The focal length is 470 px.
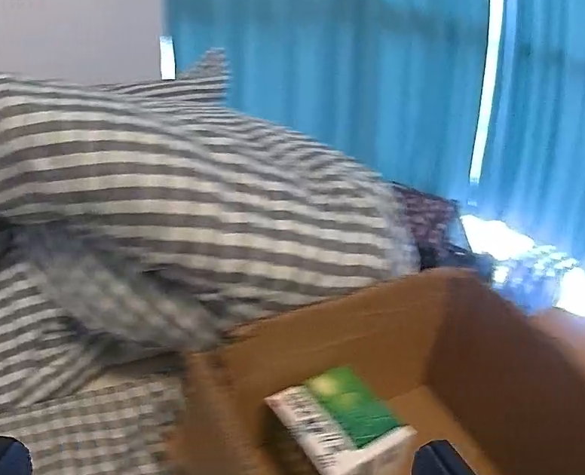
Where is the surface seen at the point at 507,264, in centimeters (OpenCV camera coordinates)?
(84.2, 7.6, 167.8)

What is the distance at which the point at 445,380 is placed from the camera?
0.44 meters

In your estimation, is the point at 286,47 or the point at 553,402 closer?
the point at 553,402

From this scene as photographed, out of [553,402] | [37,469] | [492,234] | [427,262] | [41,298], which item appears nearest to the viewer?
[553,402]

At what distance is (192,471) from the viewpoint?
1.009 feet

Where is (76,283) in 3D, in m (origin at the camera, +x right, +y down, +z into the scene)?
(-0.186, 0.036, 0.372)

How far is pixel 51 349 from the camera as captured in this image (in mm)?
423

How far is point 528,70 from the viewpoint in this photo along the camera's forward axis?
1.94 meters

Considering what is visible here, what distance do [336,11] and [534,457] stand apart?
1.57 metres

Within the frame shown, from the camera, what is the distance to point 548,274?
5.190ft

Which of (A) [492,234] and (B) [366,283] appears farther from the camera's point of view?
(A) [492,234]

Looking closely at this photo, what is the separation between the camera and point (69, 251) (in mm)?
371

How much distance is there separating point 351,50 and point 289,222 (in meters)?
1.50

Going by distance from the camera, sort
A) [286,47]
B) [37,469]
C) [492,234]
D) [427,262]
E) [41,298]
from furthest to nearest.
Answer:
[492,234]
[427,262]
[286,47]
[41,298]
[37,469]

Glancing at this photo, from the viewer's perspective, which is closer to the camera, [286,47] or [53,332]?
[53,332]

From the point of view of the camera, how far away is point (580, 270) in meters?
1.73

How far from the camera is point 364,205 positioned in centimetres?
40.1

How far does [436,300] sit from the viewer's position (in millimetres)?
412

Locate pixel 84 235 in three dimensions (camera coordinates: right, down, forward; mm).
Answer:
(-162, -5, 340)

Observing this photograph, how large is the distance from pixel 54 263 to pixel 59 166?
0.12m

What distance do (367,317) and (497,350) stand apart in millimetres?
125

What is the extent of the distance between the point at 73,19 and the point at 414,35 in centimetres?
131.5

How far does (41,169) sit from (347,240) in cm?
23.9
